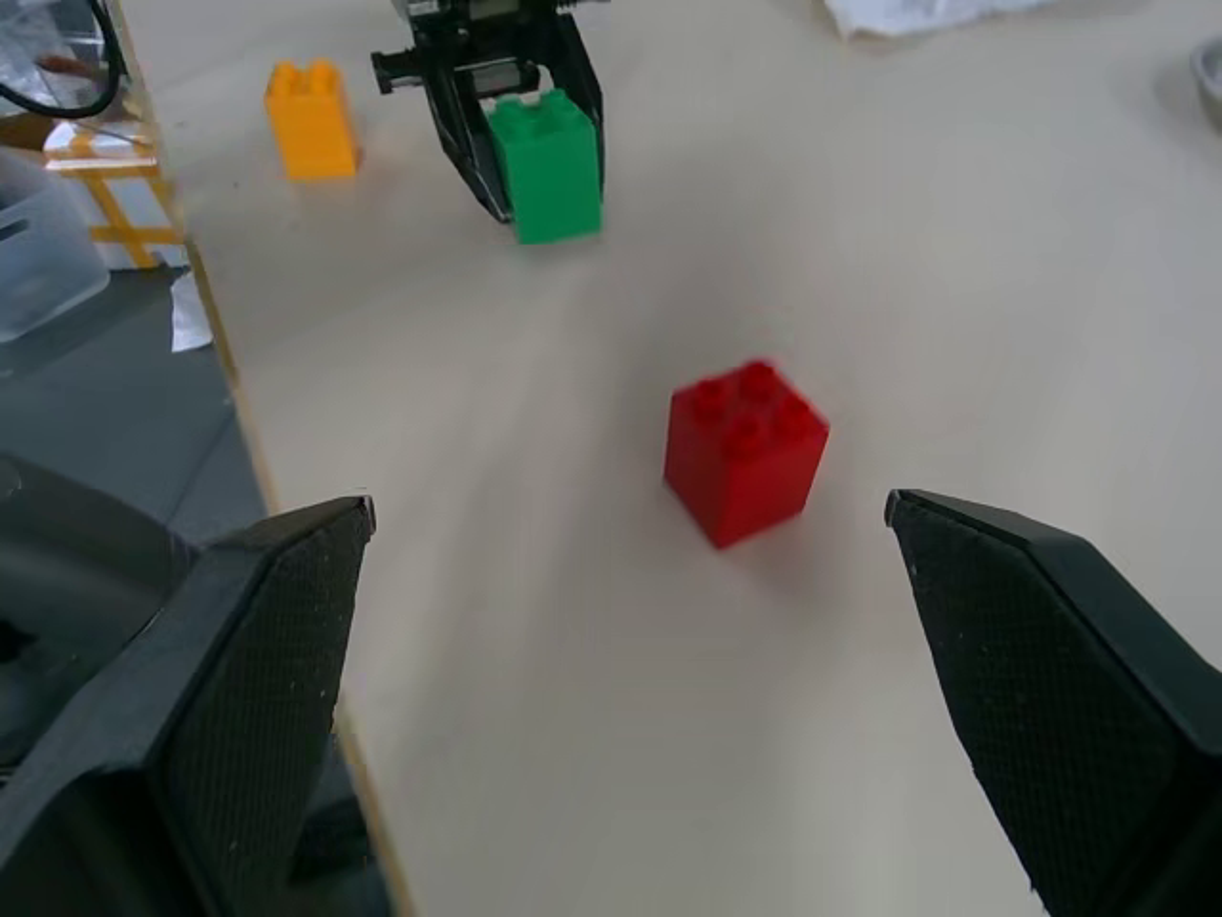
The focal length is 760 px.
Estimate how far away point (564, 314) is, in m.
0.285
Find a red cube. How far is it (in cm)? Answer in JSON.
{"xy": [745, 440], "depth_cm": 19.0}
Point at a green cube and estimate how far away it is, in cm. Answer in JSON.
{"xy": [545, 142], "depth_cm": 26.0}
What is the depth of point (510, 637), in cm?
19.7
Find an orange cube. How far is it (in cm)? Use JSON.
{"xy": [308, 104], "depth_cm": 32.5}
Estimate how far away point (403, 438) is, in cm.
24.5
